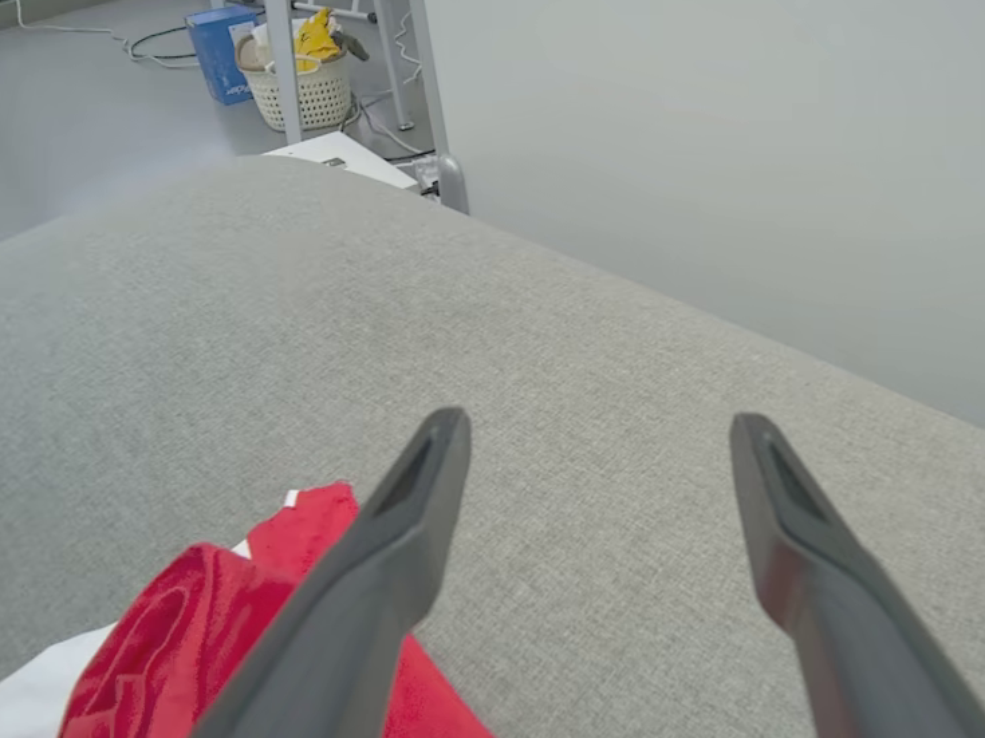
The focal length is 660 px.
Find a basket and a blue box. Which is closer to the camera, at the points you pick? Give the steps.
Basket: at (324, 87), depth ≈ 149.8 cm
Blue box: at (223, 24), depth ≈ 165.4 cm
Compare the depths: 149.8 < 165.4
Closer: basket
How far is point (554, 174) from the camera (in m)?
0.71
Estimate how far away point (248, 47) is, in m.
1.63
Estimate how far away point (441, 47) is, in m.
0.75
